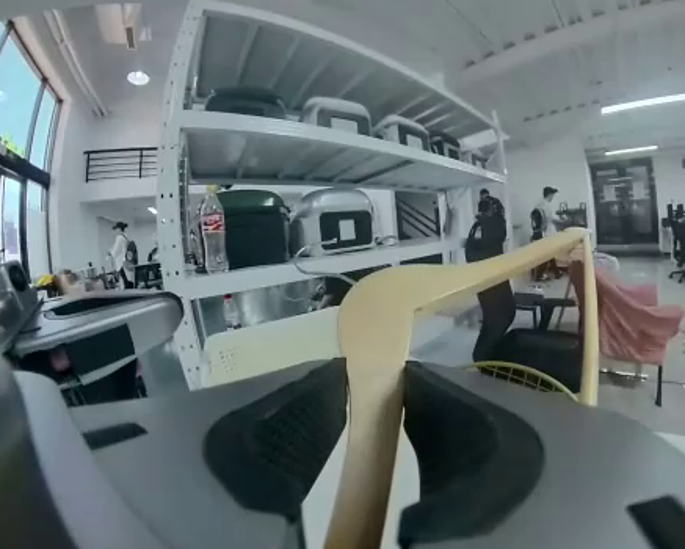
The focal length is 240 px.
(1) Which is closer: the surface at x=265, y=245, the surface at x=318, y=192?
A: the surface at x=265, y=245
B: the surface at x=318, y=192
Solution: A: the surface at x=265, y=245
(2) Find the distance between the surface at x=453, y=236 and the camera.
A: 106 inches
B: 75 inches
C: 148 inches
Solution: B: 75 inches
(3) Which of the surface at x=221, y=46 and the surface at x=424, y=85 is at the greater distance from the camera?
A: the surface at x=221, y=46
B: the surface at x=424, y=85
Solution: B: the surface at x=424, y=85
(4) Between the surface at x=308, y=115 and the surface at x=424, y=85, how far is it?
A: 25 inches
B: 15 inches
Solution: A: 25 inches
(5) distance from camera to the surface at x=308, y=115?
A: 53 inches
B: 32 inches
C: 19 inches
Solution: B: 32 inches
(6) What's the z-distance of the surface at x=511, y=135 from the camera?
A: 66 inches
B: 126 inches
Solution: B: 126 inches
(7) Estimate, in the real 3D scene, the distance from the surface at x=318, y=192 to the surface at x=221, y=46.
A: 27 inches
B: 16 inches
C: 46 inches
Solution: A: 27 inches
